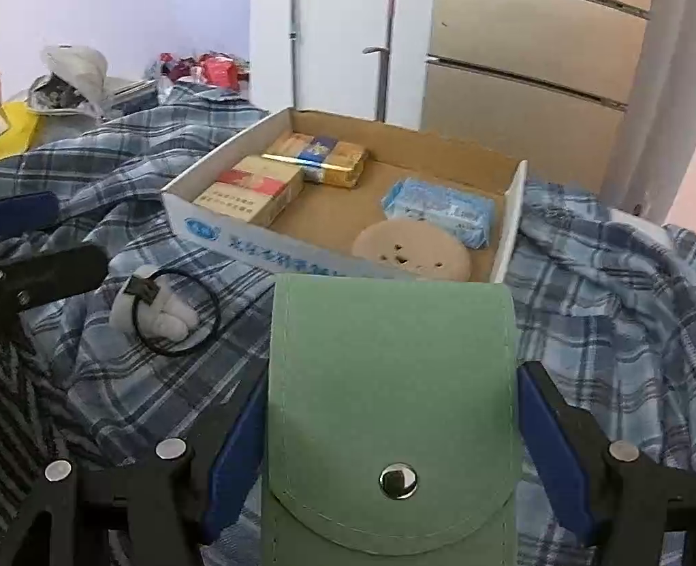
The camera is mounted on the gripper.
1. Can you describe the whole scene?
A gripper with black and blue fingers holds a green pouch with a snap over a rumpled plaid cloth. Behind it is an open cardboard tray with a few packs and a round beige item with small dark marks, and a black ring-shaped band lies on something pale to the left. Pale furniture and some clutter are in the background.
2. How far is the spot at pixel (382, 554) from me, looking through this camera? No need to be exact. Reply in plain English.
9 cm or so.
3. Say the depth of the spot at pixel (410, 149). No need to be exact. Reply in plain English.
Its depth is about 37 cm.
4. Now find how far the cardboard tray at (507, 225) is from the green snap pouch at (391, 416). No need to be exact. Reply in plain English.
I'd say 21 cm.
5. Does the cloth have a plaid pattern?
Yes, it does.
6. The green snap pouch at (391, 416) or the cardboard tray at (507, 225), which one's closer? Reply in plain English.
I'd say the green snap pouch.
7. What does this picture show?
It shows a gripper holding a green snap pouch in front of a shallow cardboard box of small items on a plaid cloth.
